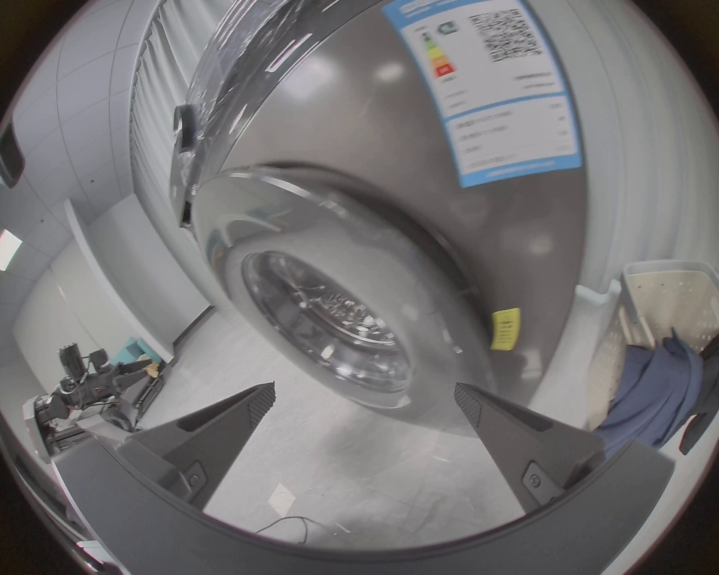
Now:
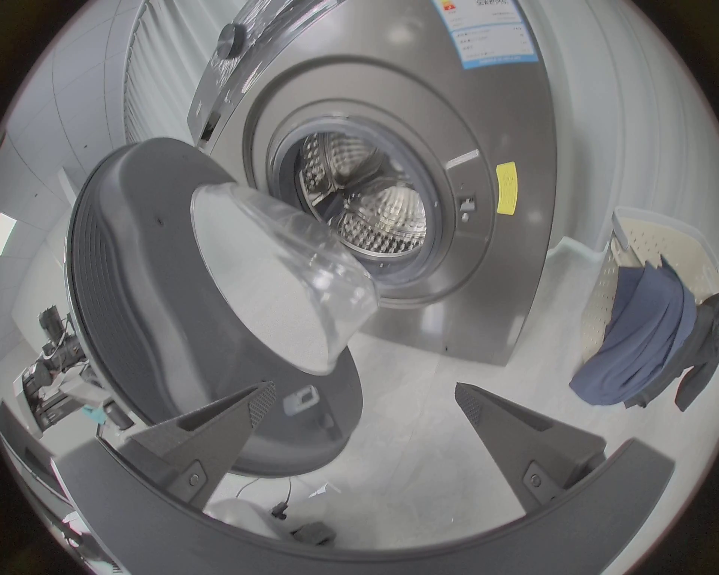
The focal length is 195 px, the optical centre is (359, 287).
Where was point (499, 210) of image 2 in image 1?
[494, 347]
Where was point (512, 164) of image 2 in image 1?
[515, 310]
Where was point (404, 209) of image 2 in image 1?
hidden
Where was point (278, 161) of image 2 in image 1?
[252, 267]
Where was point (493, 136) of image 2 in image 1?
[493, 280]
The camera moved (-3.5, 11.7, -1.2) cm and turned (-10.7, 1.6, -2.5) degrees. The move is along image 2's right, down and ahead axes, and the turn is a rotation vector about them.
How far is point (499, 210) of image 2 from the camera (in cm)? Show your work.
Same point in image 1: (494, 347)
Lens distortion: too large to triangulate
Depth by eye ≈ 18.1 cm
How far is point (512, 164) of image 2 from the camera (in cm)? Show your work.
Same point in image 1: (515, 310)
Lens distortion: too large to triangulate
Depth by eye ≈ 13.8 cm
